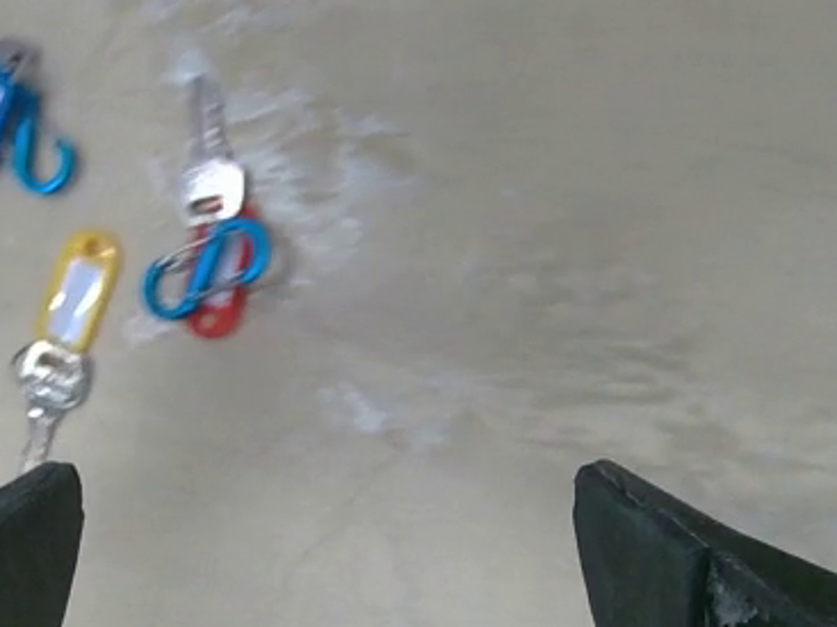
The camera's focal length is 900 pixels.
Compute the distance along the gripper's forward axis from the finger tips to the blue clip located at column 208, row 249.
A) 44 cm B) 8 cm C) 14 cm D) 25 cm
C)

The silver key located at column 55, row 375 closer than 47 cm to the fingertips?
A) Yes B) No
A)

Would the gripper have to move left or right to meet the blue clip located at column 208, row 249?
A) right B) left
B)

How far are you from the yellow tag? Measure from the fingertips.
A) 10 cm B) 20 cm C) 5 cm
B)

